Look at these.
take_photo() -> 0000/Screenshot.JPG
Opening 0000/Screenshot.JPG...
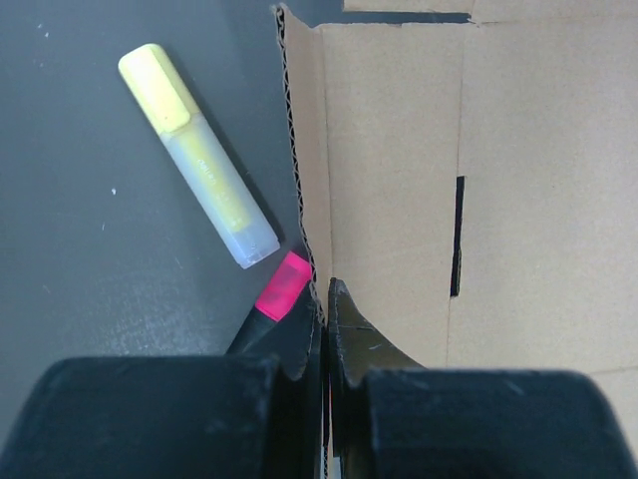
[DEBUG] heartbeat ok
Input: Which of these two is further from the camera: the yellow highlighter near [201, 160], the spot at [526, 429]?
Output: The yellow highlighter near [201, 160] is the farther one.
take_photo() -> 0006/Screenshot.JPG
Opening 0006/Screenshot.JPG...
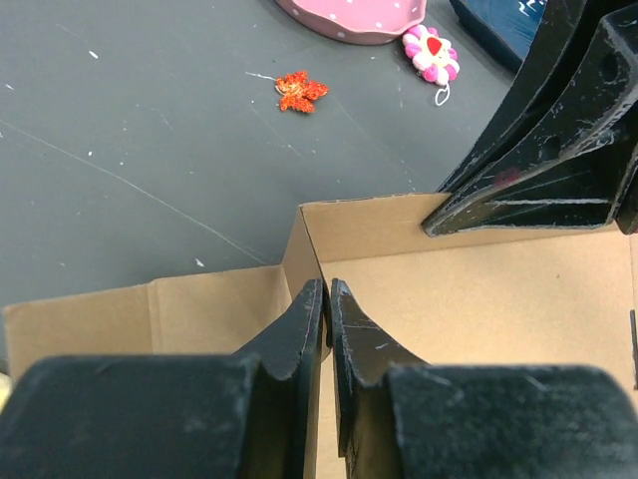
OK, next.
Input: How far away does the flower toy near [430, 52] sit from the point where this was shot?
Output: 15.7 inches or so.
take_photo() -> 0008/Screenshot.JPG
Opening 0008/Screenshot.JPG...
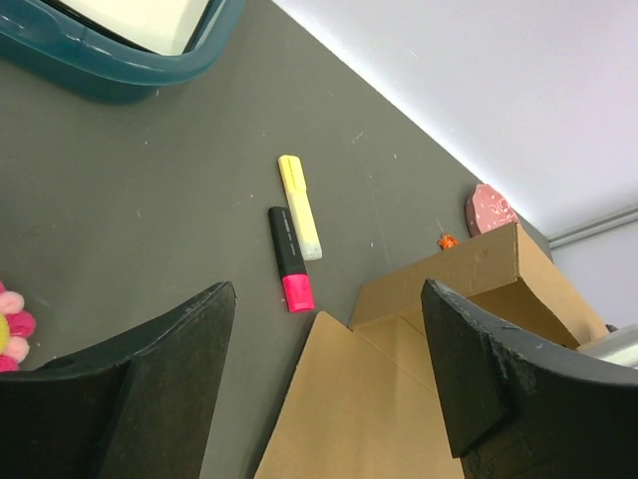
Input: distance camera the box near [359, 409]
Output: Estimated at 14.6 inches.
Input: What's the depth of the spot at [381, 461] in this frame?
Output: 14.3 inches or so.
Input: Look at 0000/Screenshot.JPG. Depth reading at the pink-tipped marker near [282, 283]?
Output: Approximately 7.5 inches.
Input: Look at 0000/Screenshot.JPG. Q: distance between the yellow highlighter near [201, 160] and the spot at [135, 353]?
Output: Around 4.1 inches.
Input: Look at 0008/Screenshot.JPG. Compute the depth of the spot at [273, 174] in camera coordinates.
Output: About 16.3 inches.
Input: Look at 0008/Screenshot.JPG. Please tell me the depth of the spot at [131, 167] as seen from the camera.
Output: It's about 12.3 inches away.
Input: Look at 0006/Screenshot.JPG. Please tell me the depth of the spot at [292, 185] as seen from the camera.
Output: Close to 11.9 inches.
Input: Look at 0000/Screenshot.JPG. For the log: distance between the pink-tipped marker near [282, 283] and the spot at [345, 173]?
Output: Just about 2.5 inches.
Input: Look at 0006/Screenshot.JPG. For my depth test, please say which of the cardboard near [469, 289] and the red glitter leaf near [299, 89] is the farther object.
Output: The red glitter leaf is further.
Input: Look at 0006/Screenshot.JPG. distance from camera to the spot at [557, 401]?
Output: Roughly 1.2 inches from the viewpoint.
